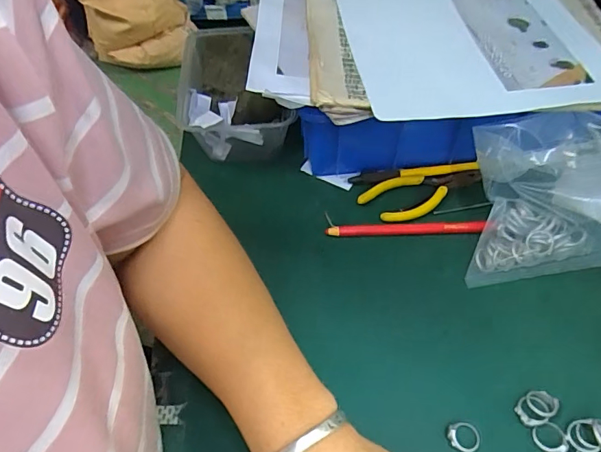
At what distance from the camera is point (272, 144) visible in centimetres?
45.4

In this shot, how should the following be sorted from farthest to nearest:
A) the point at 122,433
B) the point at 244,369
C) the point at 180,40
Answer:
the point at 180,40
the point at 244,369
the point at 122,433

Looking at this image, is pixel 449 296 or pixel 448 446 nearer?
pixel 448 446

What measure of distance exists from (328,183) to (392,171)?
0.063 meters

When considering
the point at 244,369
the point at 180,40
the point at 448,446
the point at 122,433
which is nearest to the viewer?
the point at 122,433

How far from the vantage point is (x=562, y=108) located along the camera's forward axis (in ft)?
1.177

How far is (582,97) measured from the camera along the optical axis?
357 mm

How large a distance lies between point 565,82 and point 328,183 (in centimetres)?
21.4

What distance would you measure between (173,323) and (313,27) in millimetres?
296

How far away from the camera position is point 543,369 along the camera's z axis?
13.06 inches

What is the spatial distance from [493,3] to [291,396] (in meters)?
0.417

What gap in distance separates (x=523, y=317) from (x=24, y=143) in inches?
13.84

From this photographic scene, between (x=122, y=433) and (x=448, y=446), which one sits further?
(x=448, y=446)

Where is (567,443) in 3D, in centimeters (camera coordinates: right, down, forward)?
(17.4, 14.2, 29.6)

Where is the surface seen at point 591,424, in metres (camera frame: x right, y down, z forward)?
(0.193, 0.132, 0.301)

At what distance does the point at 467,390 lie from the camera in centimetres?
32.5

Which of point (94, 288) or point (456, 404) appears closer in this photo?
point (94, 288)

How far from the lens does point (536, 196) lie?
0.344 m

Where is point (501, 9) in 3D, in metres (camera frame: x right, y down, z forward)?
(0.191, -0.204, 0.443)

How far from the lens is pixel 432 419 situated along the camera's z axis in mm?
309

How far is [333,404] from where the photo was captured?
0.249 meters

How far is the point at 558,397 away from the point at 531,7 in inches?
13.75

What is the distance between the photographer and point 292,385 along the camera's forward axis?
0.246 m
